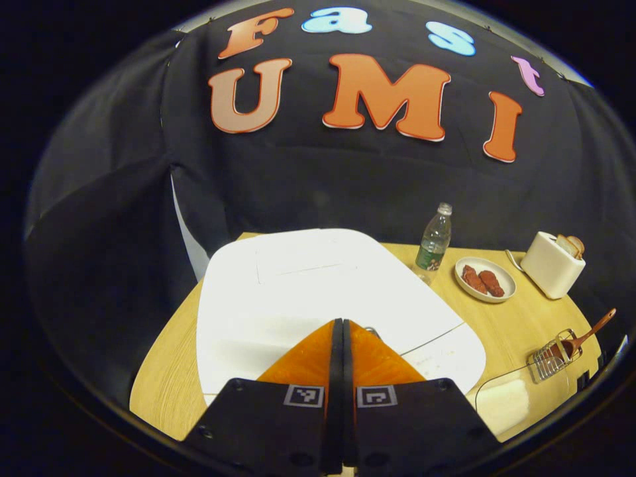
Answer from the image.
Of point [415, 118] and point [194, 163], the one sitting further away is point [194, 163].
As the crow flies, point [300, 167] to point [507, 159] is 692 mm.
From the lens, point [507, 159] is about 432 mm away.
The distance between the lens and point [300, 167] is 614 mm.
